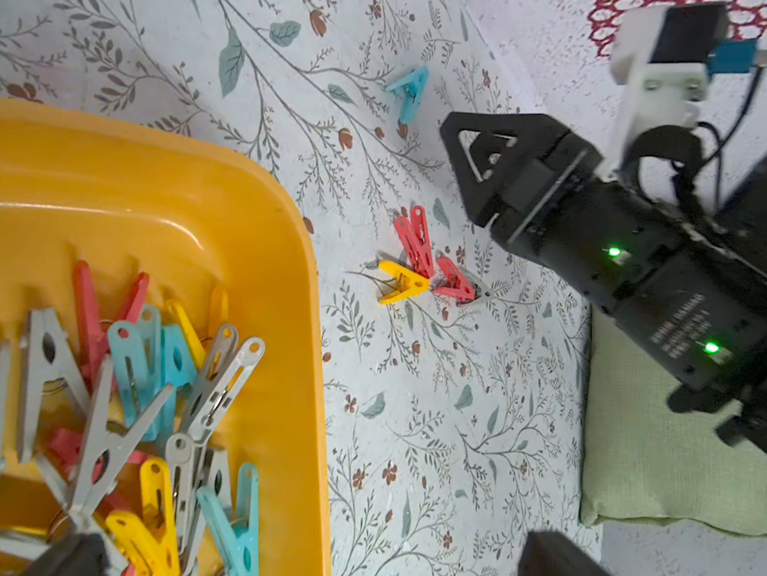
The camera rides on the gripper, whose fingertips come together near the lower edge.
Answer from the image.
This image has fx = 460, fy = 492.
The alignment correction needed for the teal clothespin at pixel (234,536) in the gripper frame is 43 millimeters to the left and 111 millimeters down.
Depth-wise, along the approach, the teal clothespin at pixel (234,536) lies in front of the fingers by 89 millimeters.
